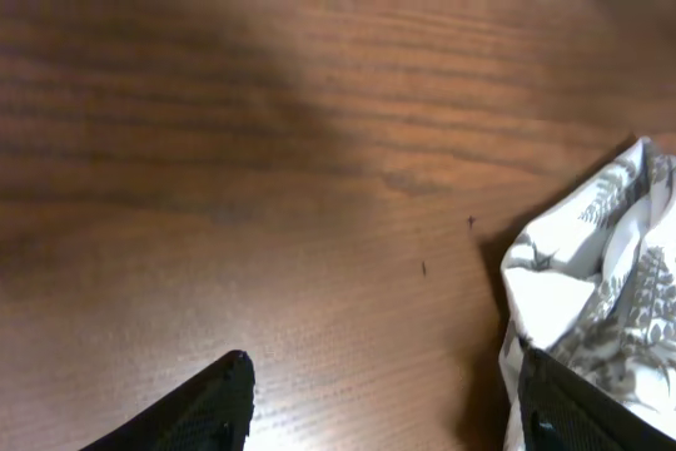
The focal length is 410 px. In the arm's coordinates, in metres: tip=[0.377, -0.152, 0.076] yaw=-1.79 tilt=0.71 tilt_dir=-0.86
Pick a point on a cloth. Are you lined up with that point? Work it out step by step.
Cloth: at (641, 301)
Where the gripper would land if lowered vertically: (282, 322)
Error right in the picture ≈ 0.171 m
Error up in the picture ≈ 0.007 m
Picture right, in the arm's axes = (cos(yaw), sin(yaw)) = (cos(-1.79), sin(-1.79)) = (-0.217, -0.976)
Picture up, in the arm's axes = (-sin(yaw), cos(yaw)) = (0.976, -0.217)
Move = error right · picture right + error up · picture up = 0.171 · (-0.217, -0.976) + 0.007 · (0.976, -0.217) = (-0.030, -0.168) m
Target = tip + move = (0.377, -0.152) + (-0.030, -0.168) = (0.347, -0.320) m
Length of the move = √((-0.030)² + (-0.168)²) = 0.171 m
Lined up (within 0.02 m)? 0.171 ≥ 0.02, so no
